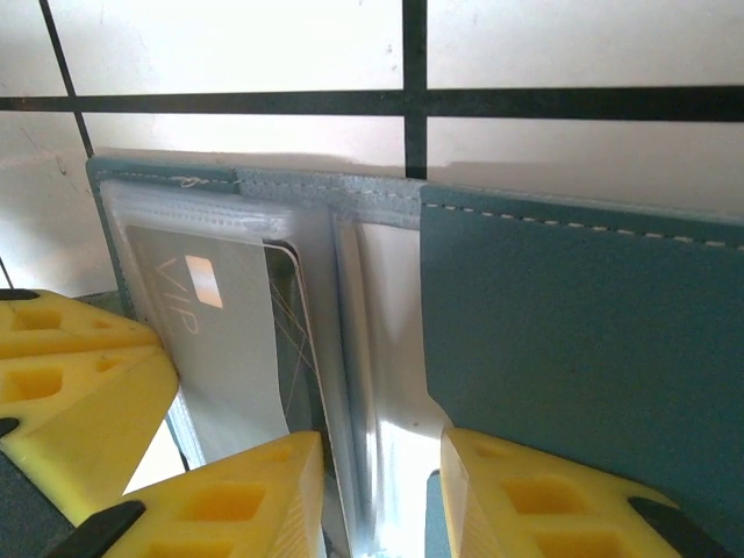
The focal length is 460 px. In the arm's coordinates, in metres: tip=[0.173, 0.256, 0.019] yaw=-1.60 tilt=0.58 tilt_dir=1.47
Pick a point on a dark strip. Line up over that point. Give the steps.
Dark strip: pixel (68, 81)
Where the gripper would land: (398, 433)
Gap right in the image: about -0.096 m
Gap up in the image: about 0.071 m
Image right, in the arm's axes = (cos(yaw), sin(yaw)) = (cos(-1.60), sin(-1.60)) = (-0.029, -1.000)
Image up, in the arm's axes = (-sin(yaw), cos(yaw)) = (1.000, -0.029)
Move = gap right * image right + gap up * image up = -0.096 * (-0.029, -1.000) + 0.071 * (1.000, -0.029) = (0.074, 0.094) m
Target = tip + move = (0.173, 0.256) + (0.074, 0.094) = (0.247, 0.350) m
Distance to move = sqrt(0.074^2 + 0.094^2) = 0.120 m
Lined up already (within 0.02 m)? 0.120 >= 0.02, so no
